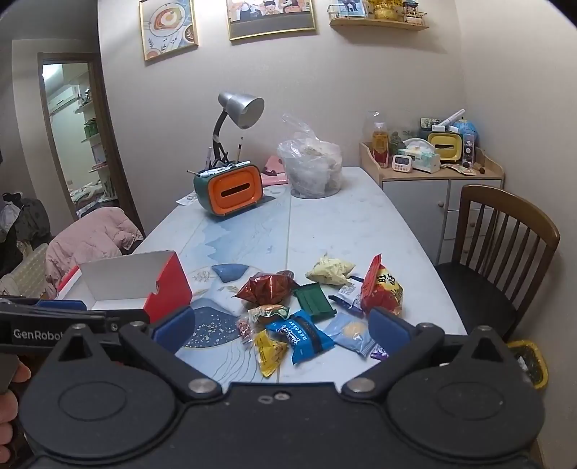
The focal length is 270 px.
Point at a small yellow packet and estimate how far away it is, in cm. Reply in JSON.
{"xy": [271, 350], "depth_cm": 34.5}
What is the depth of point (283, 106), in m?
1.088
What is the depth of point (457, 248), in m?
0.935
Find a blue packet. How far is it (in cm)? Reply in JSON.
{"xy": [307, 341], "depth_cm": 35.6}
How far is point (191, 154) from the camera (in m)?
1.220
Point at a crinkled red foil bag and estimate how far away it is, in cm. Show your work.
Position in the image: (263, 289)
Endpoints: (239, 290), (297, 287)
Size in pixels = √((297 - 239)² + (290 - 287)²) = 58 px
Physical size ≈ 10.6 cm
Depth = focal length · physical size / size in pixels = 270 · 10.6 / 58 = 49.3 cm
